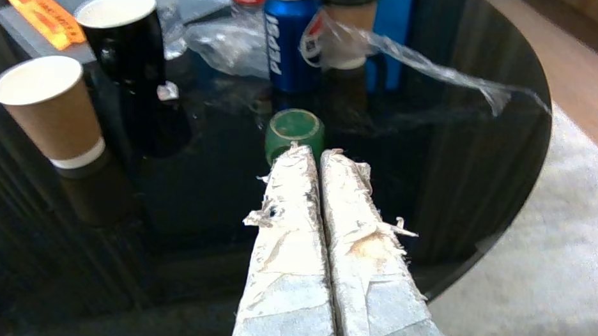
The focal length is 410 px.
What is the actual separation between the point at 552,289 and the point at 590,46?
3.197 ft

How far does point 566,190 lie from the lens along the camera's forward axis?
37.81 inches

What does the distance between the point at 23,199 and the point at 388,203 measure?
1.193ft

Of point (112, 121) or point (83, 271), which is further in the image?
point (112, 121)

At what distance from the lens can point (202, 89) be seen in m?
0.527

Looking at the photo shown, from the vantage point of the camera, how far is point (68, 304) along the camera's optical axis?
31.9cm

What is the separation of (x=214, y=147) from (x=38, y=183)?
0.188 meters

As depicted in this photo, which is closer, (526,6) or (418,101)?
(418,101)

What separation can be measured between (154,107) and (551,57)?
1.328 metres

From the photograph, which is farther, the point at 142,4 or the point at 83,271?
the point at 142,4

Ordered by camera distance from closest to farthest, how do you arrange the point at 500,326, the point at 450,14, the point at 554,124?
the point at 450,14
the point at 500,326
the point at 554,124

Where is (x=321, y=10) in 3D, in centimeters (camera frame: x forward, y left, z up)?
(46.1, -2.4, 17.2)

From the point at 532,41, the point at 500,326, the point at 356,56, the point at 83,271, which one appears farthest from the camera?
the point at 532,41

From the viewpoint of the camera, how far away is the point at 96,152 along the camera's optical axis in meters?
0.441

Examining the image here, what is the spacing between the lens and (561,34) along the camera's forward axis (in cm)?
144.5

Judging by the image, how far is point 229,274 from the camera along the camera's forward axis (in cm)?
33.5

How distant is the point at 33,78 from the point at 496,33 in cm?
58.3

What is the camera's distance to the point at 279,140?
0.378 meters

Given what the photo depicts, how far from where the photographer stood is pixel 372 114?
48.1 cm

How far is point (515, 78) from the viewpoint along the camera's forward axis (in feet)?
1.710

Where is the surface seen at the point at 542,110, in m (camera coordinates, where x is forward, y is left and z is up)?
(0.476, -0.272, 0.064)

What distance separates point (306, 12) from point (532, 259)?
69.7 centimetres

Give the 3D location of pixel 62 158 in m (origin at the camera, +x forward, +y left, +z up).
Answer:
(0.419, 0.248, 0.010)
